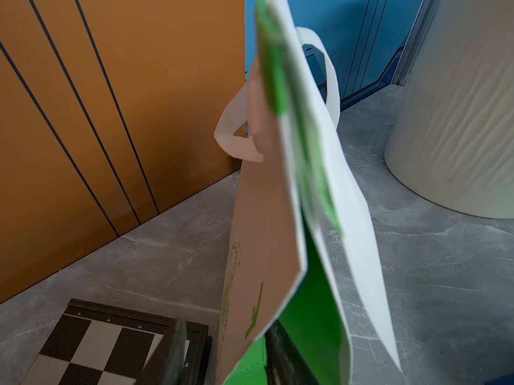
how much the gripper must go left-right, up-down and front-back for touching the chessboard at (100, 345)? To land the fingertips on the chessboard, translate the gripper 12.1 centimetres to the left, 12.9 centimetres down and 7.5 centimetres forward.
